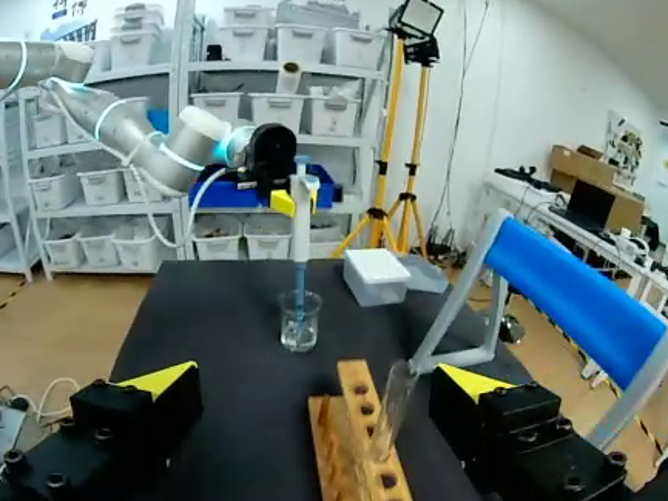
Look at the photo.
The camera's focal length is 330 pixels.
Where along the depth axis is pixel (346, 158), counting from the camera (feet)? About 8ft.
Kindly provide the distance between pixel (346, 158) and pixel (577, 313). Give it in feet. About 7ft.
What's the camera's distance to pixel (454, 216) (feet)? About 9ft.
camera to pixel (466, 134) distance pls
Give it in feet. About 8ft.
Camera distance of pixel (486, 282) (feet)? About 8ft.
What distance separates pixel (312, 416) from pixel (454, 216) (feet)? About 9ft.
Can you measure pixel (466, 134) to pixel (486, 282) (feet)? About 4ft.
